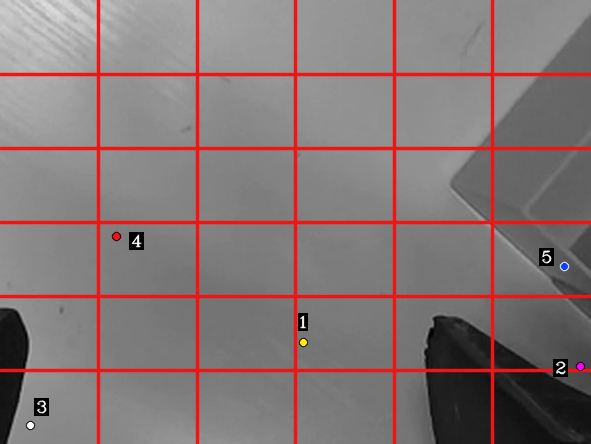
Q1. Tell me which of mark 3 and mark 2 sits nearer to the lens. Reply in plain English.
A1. The closer one is mark 3.

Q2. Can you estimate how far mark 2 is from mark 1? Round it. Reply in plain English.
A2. ~15 cm

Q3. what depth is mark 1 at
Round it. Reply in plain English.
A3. Roughly 36 cm from the viewpoint.

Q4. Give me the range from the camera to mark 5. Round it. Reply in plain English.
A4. It's 33 cm away.

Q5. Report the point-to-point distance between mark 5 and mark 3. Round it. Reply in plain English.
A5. ~25 cm

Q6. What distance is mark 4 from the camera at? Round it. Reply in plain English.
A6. About 34 cm from the camera.

